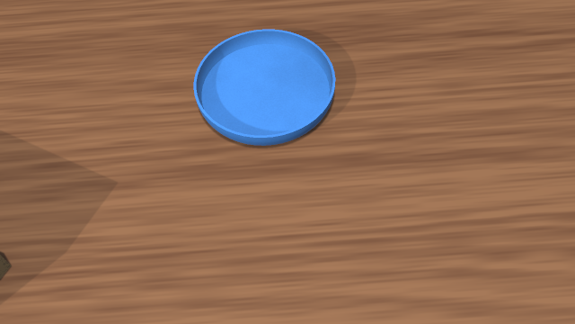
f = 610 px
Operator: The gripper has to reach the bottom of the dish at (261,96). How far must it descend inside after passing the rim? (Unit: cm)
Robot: about 0.8 cm
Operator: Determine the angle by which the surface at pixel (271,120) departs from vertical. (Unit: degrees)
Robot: about 90°
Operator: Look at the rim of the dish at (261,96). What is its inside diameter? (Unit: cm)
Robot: about 7.0 cm
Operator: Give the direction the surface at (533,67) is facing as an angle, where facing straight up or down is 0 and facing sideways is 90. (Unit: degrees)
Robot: about 0°
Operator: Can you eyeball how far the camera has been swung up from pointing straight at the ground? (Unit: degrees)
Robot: about 33°
